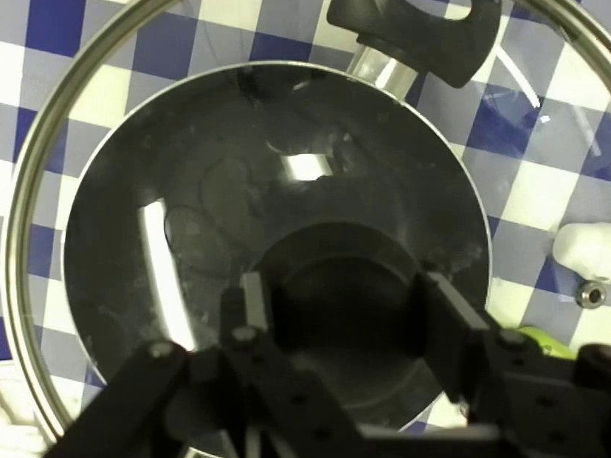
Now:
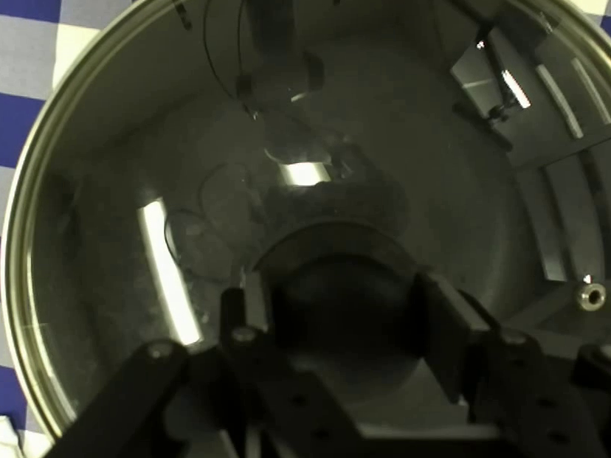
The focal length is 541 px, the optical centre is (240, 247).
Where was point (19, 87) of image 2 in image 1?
hidden
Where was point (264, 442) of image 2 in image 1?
on the gripper
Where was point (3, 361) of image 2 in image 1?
hidden
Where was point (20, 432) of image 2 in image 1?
hidden
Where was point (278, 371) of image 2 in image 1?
on the gripper
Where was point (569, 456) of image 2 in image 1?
on the gripper
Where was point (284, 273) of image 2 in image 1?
moved
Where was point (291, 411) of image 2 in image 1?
on the gripper
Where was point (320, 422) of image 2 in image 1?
on the gripper
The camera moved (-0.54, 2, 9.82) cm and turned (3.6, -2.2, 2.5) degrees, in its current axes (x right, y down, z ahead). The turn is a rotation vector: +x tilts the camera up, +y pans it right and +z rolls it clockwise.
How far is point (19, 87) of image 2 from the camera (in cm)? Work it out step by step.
In image 1: hidden, so can't triangulate
Estimated depth ≈ 31.7 cm
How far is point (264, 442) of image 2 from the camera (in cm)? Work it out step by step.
In image 1: it moves with the camera, so can't triangulate
Estimated depth ≈ 10.1 cm
